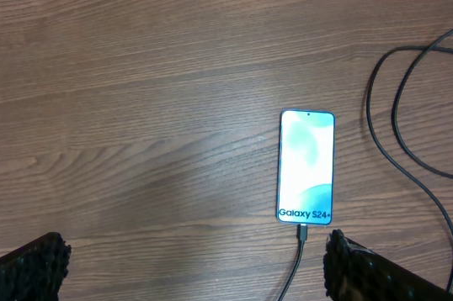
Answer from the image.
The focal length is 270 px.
- What is the projected distance from the fingertips to the phone at pixel column 308, row 126 along the approach direction (metres)?
- Around 0.292 m.
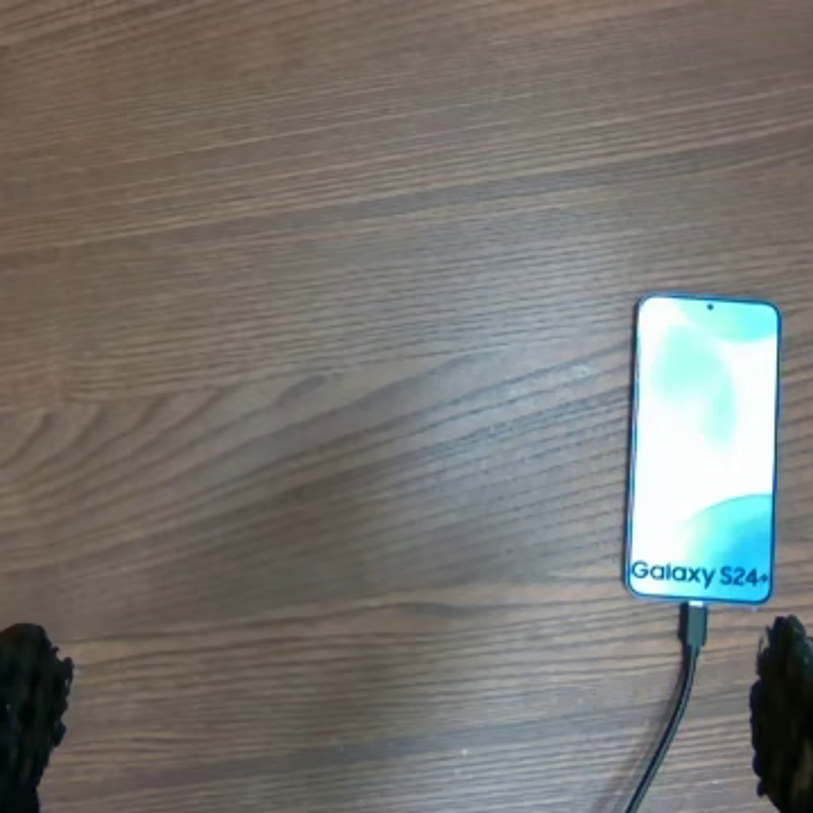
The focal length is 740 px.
- What is the projected distance from the fingertips to the phone at pixel column 710, row 337 along the approach direction (metres)?
- Around 0.293 m.
